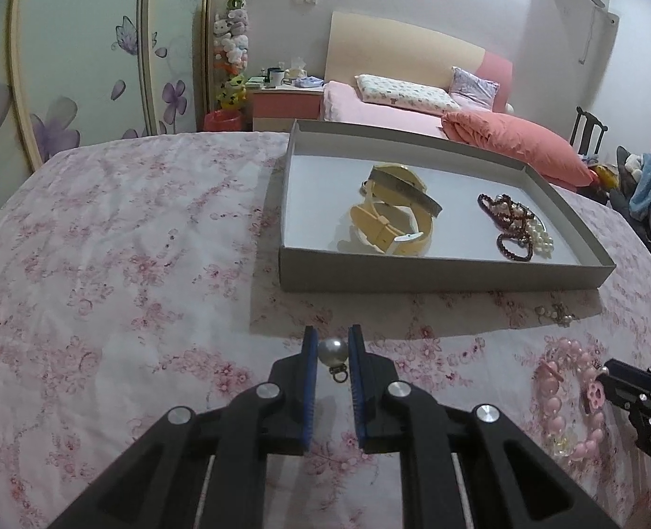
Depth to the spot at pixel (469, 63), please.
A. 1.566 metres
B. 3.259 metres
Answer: A
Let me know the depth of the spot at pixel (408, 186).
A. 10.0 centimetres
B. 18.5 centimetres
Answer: B
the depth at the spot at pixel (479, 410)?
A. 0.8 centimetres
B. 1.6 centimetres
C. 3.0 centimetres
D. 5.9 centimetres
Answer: D
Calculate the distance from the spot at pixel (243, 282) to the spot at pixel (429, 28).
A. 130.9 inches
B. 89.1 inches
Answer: B
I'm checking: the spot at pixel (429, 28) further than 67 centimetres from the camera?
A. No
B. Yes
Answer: B
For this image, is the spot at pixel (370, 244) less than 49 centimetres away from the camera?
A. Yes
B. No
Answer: A
